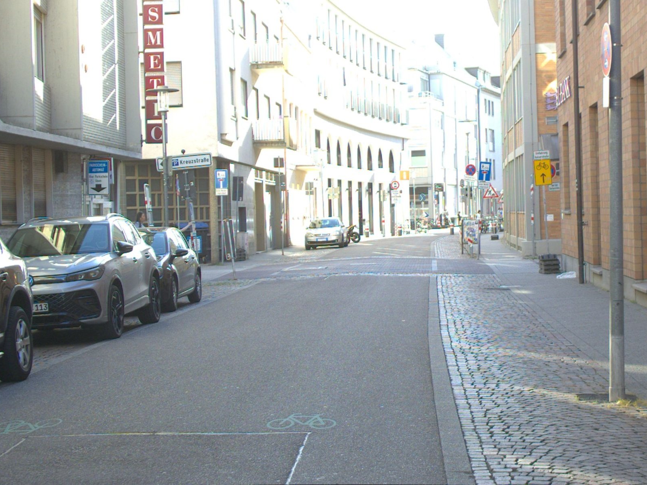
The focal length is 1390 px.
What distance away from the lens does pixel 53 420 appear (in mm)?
10733

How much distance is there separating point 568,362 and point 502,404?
2.90 m

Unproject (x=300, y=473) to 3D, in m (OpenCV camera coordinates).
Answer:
(-0.14, 1.37, 8.31)

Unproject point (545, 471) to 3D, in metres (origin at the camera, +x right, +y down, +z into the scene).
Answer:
(1.34, 1.37, 8.34)

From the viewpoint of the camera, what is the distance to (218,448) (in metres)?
9.17

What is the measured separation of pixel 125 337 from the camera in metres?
18.0

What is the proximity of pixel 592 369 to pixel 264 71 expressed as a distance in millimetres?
42926

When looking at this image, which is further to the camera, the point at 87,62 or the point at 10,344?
the point at 87,62

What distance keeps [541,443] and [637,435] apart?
76 cm

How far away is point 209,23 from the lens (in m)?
46.5

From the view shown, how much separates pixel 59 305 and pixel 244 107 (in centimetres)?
3181

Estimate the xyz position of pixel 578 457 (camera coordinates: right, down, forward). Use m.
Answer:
(1.61, 1.34, 8.71)

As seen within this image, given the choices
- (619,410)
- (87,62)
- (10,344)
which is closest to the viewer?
(619,410)

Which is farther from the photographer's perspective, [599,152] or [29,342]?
[599,152]

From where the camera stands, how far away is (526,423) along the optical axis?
1006 centimetres

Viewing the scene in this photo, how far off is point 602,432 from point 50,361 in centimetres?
770

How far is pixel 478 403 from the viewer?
11.0 metres

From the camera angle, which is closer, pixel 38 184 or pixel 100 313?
pixel 100 313

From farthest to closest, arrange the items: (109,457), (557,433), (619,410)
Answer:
(619,410) > (557,433) > (109,457)

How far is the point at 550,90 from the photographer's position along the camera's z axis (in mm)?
45610

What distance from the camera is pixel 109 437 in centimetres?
974

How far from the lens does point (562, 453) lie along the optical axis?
29.1 ft

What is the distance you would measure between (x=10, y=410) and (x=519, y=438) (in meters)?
4.32
